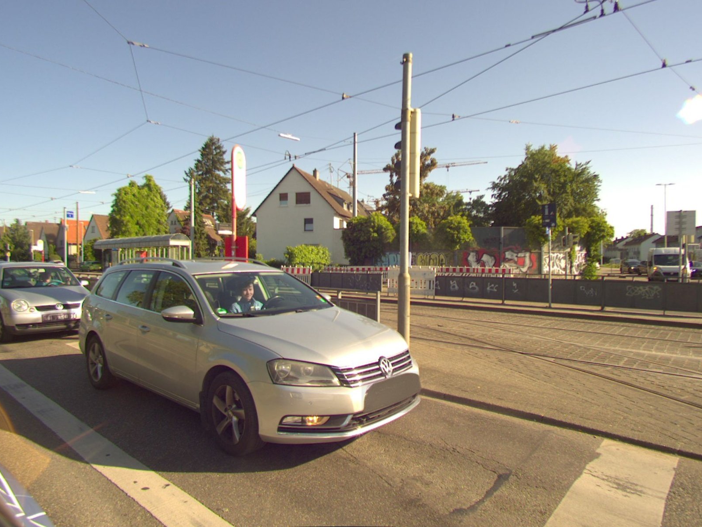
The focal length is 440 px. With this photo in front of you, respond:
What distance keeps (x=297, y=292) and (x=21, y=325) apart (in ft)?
19.5

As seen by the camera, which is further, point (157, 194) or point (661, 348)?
point (157, 194)

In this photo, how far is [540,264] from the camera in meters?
28.8

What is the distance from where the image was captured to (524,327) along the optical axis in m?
10.4

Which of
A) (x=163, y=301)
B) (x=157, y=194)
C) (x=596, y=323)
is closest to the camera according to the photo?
(x=163, y=301)

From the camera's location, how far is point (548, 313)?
12.7 m

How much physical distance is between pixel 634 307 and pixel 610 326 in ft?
6.21

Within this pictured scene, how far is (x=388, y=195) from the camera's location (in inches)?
1330

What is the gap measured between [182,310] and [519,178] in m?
49.5

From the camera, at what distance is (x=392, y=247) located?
1174 inches

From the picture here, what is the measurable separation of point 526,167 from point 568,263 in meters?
26.8

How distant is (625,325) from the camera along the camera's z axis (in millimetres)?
10422

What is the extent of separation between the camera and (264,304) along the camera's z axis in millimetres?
5379

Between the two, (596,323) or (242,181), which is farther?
(596,323)

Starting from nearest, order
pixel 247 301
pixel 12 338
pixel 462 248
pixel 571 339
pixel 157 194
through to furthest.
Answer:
pixel 247 301 → pixel 12 338 → pixel 571 339 → pixel 462 248 → pixel 157 194

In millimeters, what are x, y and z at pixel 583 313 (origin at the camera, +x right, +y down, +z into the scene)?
(7244, 1503, 13708)

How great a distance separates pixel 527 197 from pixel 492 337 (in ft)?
158

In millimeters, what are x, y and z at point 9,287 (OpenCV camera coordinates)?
(-7293, 497, 9282)

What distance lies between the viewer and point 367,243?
30.1 meters

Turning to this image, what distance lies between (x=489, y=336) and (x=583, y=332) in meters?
2.36

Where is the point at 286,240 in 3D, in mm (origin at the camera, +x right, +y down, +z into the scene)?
(-7063, -2418, 48107)

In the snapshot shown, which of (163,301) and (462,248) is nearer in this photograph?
(163,301)

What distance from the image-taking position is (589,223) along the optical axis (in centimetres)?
3135
